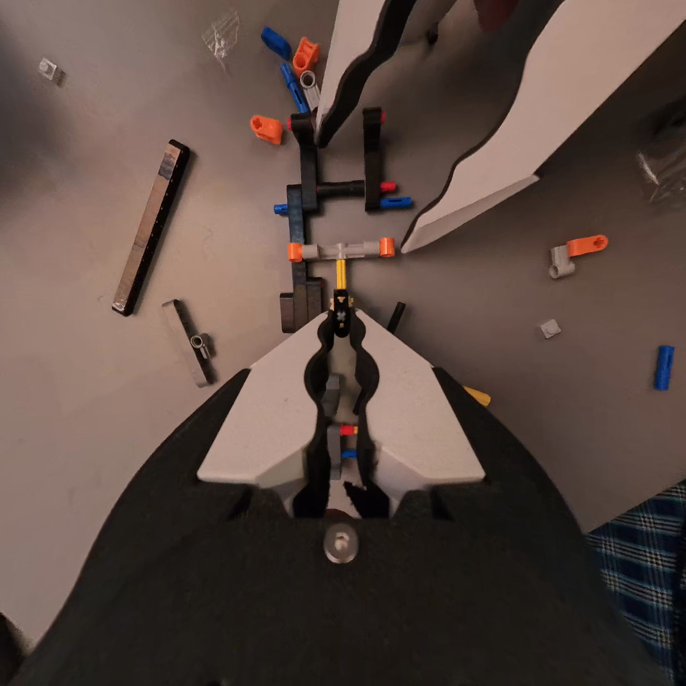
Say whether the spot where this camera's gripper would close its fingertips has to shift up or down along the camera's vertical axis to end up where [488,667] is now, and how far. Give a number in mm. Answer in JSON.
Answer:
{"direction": "down", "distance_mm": 57}

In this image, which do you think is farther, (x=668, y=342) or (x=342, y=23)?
(x=668, y=342)

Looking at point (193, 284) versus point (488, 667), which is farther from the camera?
point (193, 284)

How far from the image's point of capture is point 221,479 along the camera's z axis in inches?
2.48

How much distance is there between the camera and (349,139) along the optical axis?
15.0 cm

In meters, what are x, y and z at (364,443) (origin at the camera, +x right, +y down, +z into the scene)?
(0.005, 0.025, 0.072)

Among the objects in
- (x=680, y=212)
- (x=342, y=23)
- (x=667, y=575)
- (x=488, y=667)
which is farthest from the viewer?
(x=667, y=575)

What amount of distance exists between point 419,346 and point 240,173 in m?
0.139

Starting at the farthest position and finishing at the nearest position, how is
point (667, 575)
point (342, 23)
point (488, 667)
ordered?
point (667, 575), point (342, 23), point (488, 667)

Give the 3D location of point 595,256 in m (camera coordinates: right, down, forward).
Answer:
(0.132, -0.045, 0.150)

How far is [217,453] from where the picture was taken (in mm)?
68

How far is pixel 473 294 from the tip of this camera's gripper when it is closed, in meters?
0.073

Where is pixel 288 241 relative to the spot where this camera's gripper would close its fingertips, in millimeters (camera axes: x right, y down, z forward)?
(-31, -42, 11)

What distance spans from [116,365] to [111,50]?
6.83 inches

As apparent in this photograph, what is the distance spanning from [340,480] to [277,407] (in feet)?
0.426

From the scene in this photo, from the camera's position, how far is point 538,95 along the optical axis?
82 mm

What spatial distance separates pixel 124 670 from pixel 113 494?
0.226m

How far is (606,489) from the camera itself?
17.3cm

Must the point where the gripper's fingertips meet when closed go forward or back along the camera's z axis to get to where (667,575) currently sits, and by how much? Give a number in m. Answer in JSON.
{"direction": "forward", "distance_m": 0.025}

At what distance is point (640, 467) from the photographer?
168 millimetres

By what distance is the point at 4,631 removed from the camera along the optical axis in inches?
10.05

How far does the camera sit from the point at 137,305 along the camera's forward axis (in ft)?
0.581

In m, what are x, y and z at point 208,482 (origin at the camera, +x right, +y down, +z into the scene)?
(-0.029, 0.030, 0.062)

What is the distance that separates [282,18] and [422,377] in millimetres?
188

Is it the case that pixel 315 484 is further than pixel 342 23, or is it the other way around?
pixel 315 484

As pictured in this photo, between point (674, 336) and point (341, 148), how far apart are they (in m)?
0.203

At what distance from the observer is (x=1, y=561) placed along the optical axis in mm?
227
